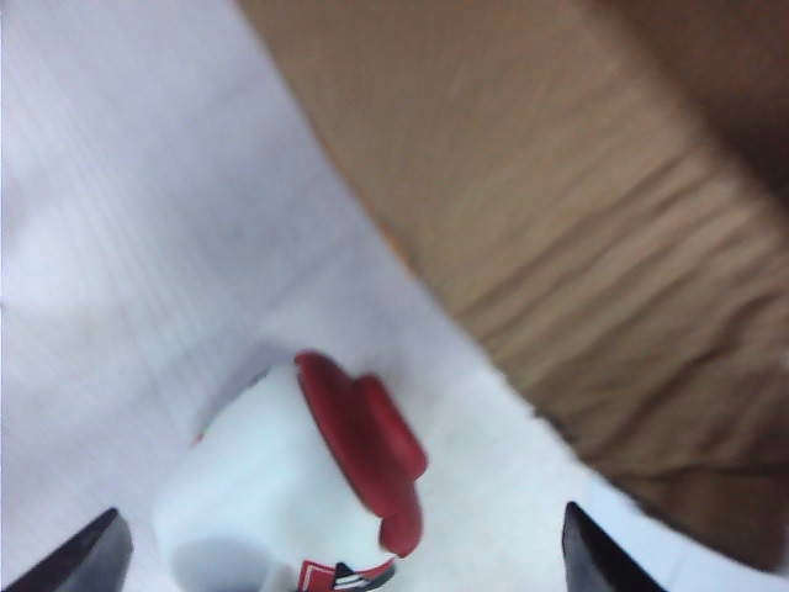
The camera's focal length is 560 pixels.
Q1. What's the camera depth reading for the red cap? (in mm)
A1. The distance from the camera to the red cap comes out to 161mm.

